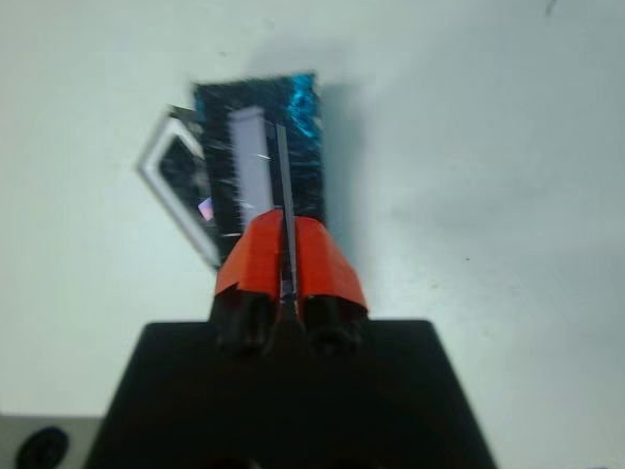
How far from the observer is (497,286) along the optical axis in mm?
144

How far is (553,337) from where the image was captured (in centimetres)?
13.9

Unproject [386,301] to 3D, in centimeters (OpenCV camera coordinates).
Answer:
(3.7, 3.4, 16.4)

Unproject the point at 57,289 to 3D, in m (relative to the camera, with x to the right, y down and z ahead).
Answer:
(-0.247, 0.053, 0.288)

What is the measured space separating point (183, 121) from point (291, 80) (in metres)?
0.072

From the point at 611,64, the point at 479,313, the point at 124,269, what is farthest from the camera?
the point at 124,269

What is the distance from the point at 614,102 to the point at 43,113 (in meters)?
0.361

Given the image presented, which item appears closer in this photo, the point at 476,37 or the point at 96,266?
the point at 476,37

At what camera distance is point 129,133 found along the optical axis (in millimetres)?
216

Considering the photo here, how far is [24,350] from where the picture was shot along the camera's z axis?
0.339 m

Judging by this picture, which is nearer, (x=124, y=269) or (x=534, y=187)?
(x=534, y=187)

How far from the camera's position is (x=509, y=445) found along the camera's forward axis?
0.495ft

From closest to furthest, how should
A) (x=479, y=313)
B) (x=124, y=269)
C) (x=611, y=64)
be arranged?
(x=611, y=64), (x=479, y=313), (x=124, y=269)

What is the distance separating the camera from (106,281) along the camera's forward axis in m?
0.255

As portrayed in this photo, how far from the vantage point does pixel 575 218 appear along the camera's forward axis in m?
0.129

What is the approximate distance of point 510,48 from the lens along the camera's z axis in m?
0.128

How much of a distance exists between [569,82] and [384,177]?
73mm

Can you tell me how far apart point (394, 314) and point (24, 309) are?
395 millimetres

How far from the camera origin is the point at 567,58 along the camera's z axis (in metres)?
0.122

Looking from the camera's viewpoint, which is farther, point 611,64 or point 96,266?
point 96,266

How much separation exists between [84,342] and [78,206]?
0.434 ft

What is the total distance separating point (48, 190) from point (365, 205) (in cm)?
28.4

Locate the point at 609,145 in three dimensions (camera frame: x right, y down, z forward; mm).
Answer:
(107, -32, 121)
